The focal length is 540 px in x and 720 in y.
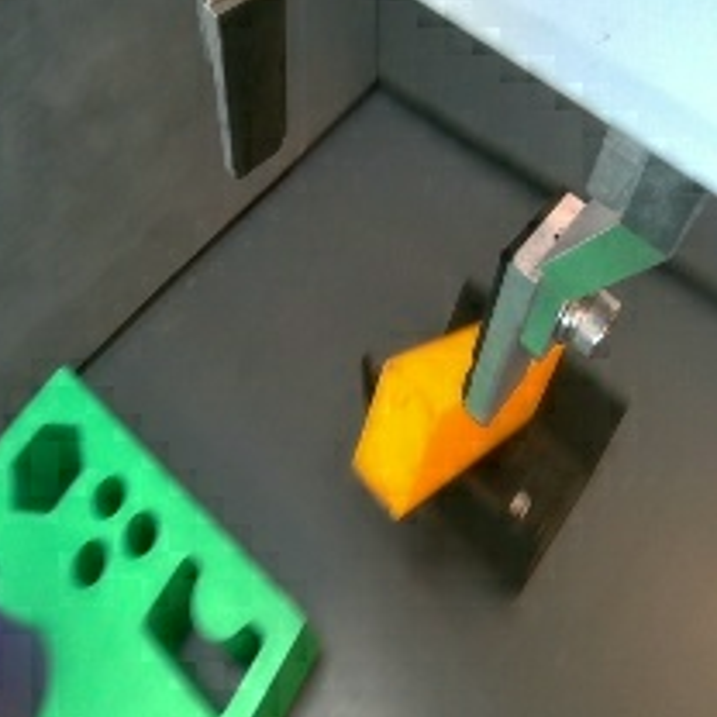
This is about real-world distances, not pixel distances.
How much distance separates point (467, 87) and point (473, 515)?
0.311 meters

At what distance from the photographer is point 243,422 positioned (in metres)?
0.396

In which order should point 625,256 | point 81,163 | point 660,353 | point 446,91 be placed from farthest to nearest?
point 446,91 > point 81,163 > point 660,353 > point 625,256

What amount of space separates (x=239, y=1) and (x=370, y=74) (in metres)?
0.424

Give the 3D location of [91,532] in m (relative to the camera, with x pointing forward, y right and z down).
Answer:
(0.314, -0.161, 0.079)

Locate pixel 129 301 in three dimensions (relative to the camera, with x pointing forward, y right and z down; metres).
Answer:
(0.442, -0.193, -0.036)

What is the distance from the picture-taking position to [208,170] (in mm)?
467

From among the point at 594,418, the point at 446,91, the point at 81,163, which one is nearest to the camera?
the point at 594,418

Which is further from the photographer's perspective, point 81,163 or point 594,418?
point 81,163

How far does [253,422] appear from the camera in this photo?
396 millimetres

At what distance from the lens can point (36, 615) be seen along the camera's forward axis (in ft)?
0.968

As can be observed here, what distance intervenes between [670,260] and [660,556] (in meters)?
0.174

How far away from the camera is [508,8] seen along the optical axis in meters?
0.073

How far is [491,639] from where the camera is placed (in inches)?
12.47

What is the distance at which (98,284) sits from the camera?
430mm

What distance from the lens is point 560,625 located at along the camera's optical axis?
1.039ft

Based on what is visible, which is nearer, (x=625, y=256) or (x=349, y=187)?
(x=625, y=256)

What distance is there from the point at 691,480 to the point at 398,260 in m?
0.235

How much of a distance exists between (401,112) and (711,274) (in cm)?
28.2

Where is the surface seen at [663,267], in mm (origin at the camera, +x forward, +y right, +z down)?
(419, 229, -52)

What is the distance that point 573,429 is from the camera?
0.351 m

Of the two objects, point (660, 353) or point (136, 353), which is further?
point (136, 353)

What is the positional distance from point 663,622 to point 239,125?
0.306 metres
